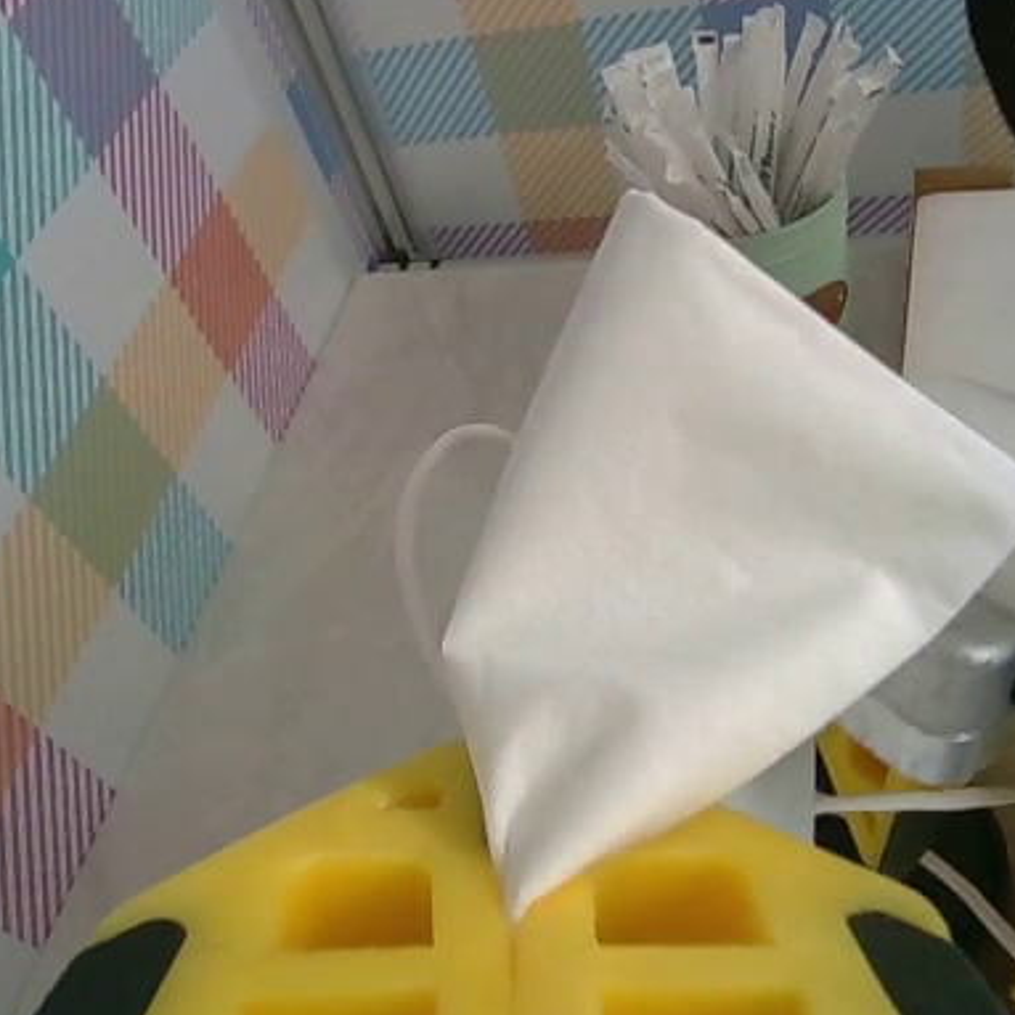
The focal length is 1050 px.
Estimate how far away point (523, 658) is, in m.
0.08
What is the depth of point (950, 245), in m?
0.67
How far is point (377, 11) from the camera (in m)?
0.79
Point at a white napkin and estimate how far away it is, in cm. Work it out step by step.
Position in the image: (740, 520)
Endpoints: (485, 813), (844, 340)
Span in pixels = sqrt((844 - 485)**2 + (813 - 340)**2) = 594 px
Actual span ~ 4.4 cm
Depth = focal length * actual span / span in pixels = 1050 * 4.4 / 594 = 7.8 cm
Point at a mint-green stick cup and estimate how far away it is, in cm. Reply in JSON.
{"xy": [804, 255], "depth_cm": 56.2}
